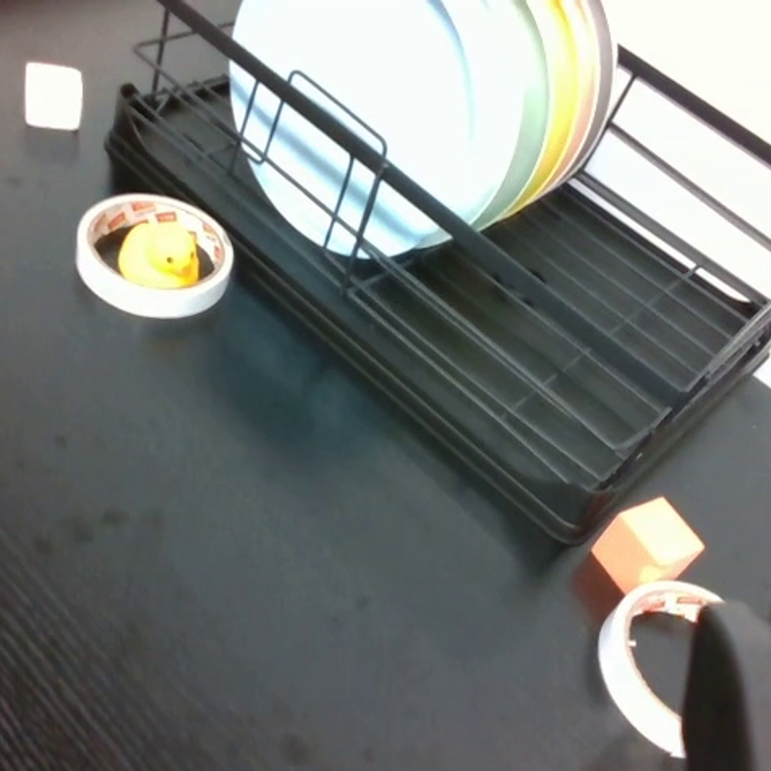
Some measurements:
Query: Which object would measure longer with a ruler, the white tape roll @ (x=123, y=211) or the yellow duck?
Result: white tape roll
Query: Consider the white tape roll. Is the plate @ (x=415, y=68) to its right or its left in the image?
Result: right
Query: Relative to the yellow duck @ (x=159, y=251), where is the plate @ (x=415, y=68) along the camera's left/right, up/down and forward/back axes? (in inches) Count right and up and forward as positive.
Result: [6.0, 4.1, -0.5]
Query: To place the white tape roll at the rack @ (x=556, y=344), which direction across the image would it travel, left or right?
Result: right
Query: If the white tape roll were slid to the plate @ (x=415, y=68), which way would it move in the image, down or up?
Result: up
